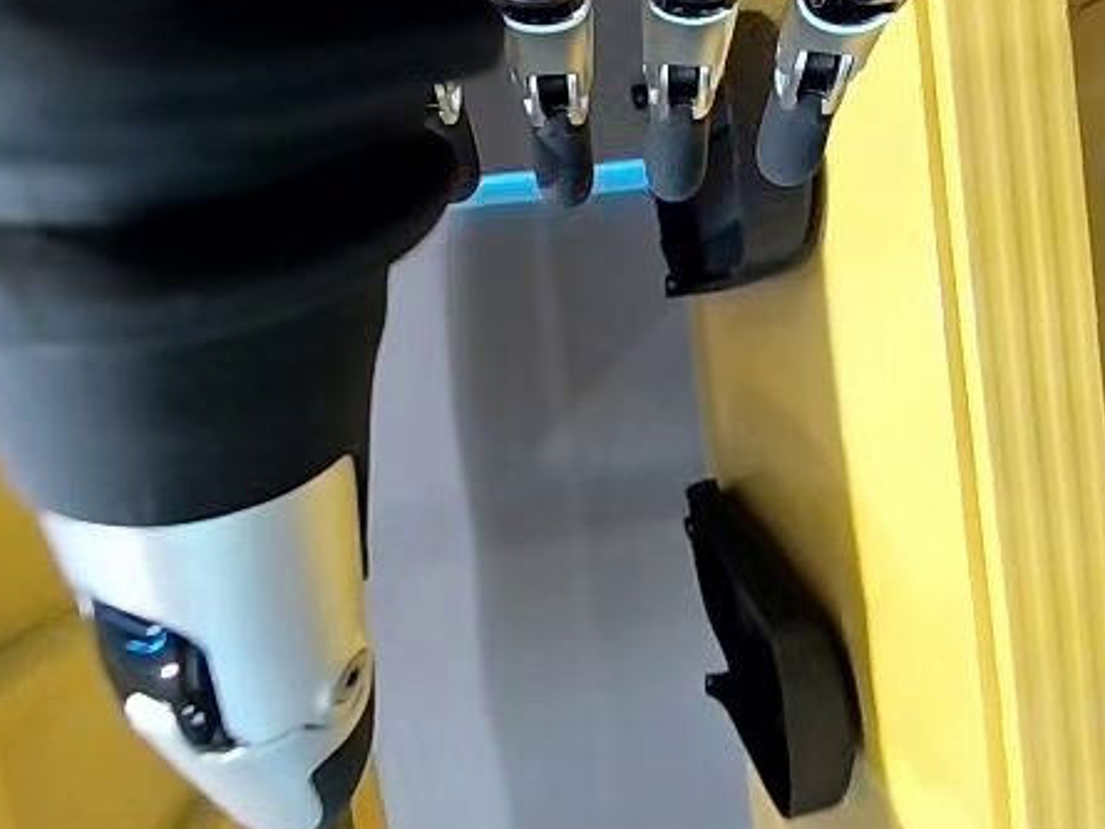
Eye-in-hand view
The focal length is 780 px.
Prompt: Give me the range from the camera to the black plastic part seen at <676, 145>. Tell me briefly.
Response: Estimated at 0.174 metres.

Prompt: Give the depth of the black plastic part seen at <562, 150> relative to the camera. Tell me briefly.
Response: 0.173 metres.

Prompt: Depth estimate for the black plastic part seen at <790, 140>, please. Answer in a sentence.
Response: Its depth is about 0.162 metres.

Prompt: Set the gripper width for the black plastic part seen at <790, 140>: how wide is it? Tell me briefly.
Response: About 0.014 metres across.

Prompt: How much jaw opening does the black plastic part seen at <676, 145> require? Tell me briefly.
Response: Probably around 0.014 metres.

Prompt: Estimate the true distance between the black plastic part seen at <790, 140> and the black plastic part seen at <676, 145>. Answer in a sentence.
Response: My estimate is 0.026 metres.

